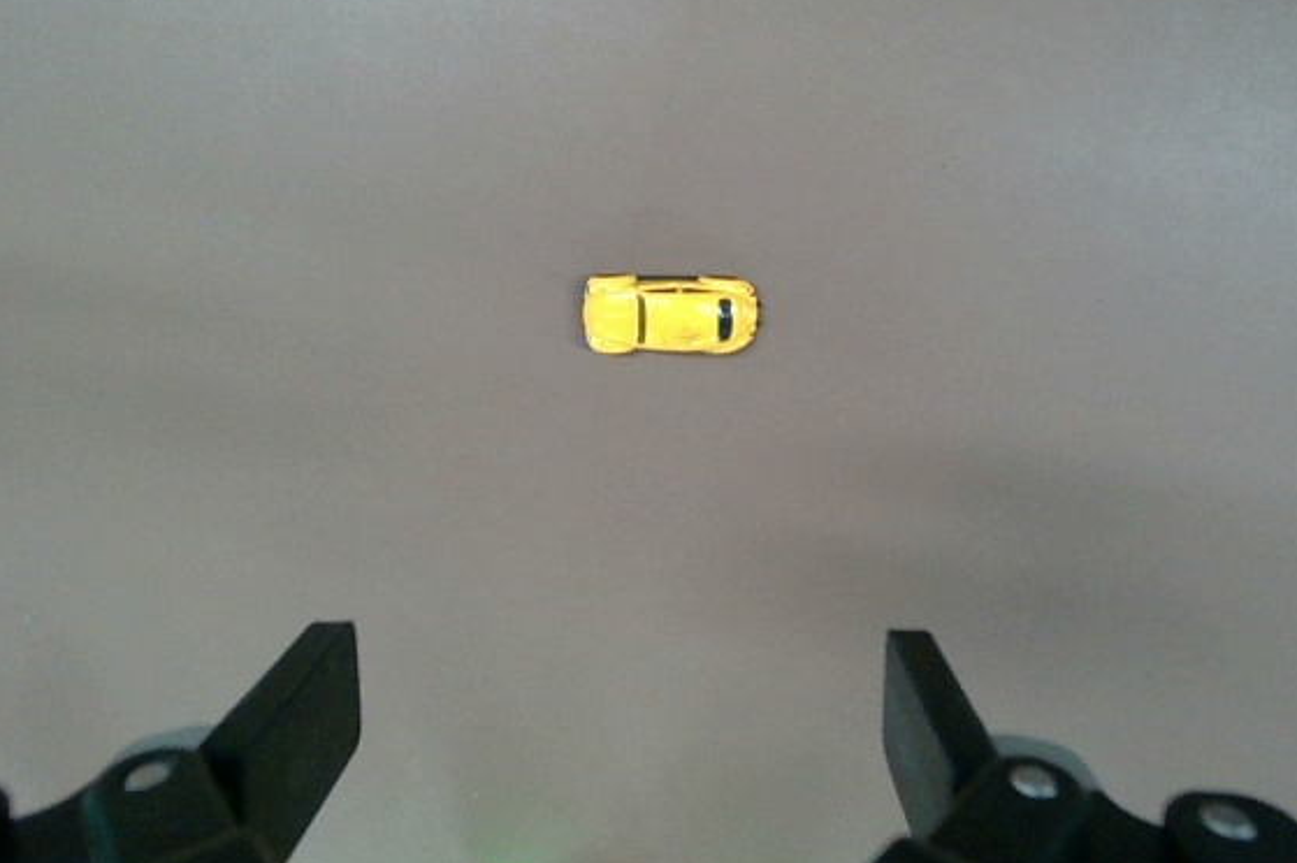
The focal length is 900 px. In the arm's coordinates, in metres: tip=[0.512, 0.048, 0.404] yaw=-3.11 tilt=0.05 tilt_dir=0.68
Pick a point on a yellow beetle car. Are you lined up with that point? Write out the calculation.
Yellow beetle car: at (632, 312)
Spot straight below the gripper: (687, 331)
Error right in the picture ≈ -0.033 m
Error up in the picture ≈ 0.011 m
Picture right, in the arm's axes = (cos(yaw), sin(yaw)) = (cos(-3.11), sin(-3.11)) = (-1.000, -0.032)
Picture up, in the arm's axes = (-sin(yaw), cos(yaw)) = (0.032, -1.000)
Move = error right · picture right + error up · picture up = -0.033 · (-1.000, -0.032) + 0.011 · (0.032, -1.000) = (0.033, -0.010) m
New position = tip + move = (0.512, 0.048) + (0.033, -0.010) = (0.545, 0.038) m
Length of the move = √(0.033² + (-0.010)²) = 0.034 m
Lined up (within 0.02 m)? 0.034 ≥ 0.02, so no
